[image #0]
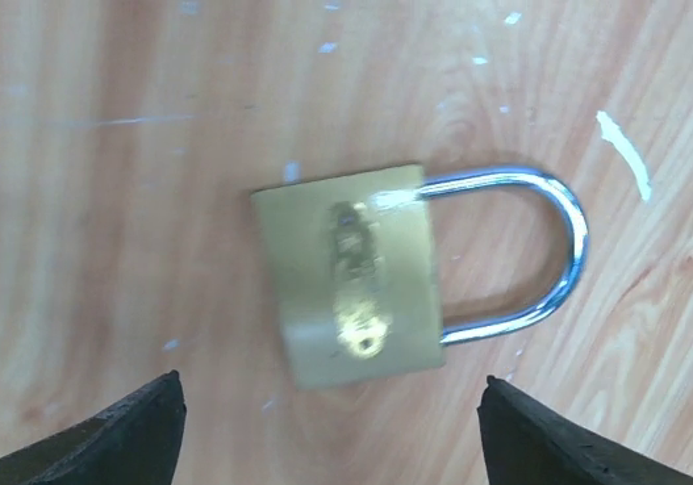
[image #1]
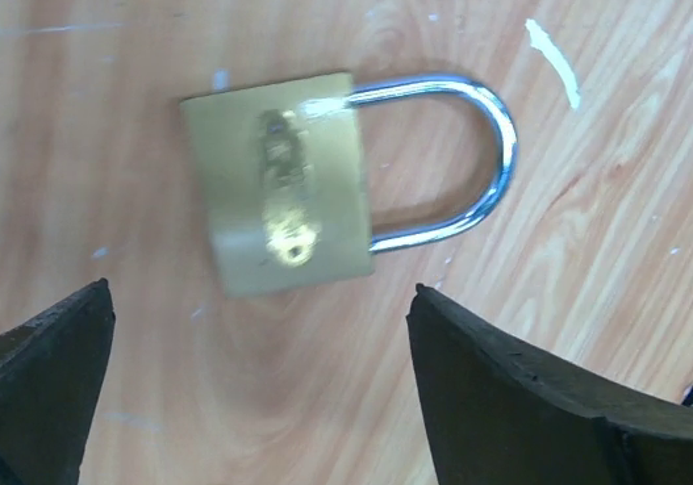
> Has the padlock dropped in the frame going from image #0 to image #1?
no
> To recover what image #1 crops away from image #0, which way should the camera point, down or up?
up
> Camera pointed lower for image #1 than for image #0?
yes
